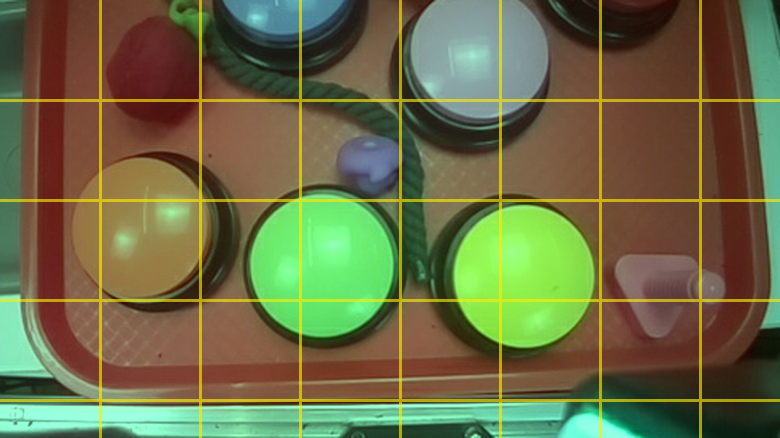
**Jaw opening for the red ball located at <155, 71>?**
4.4 centimeters.

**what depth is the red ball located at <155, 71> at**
25.2 centimeters.

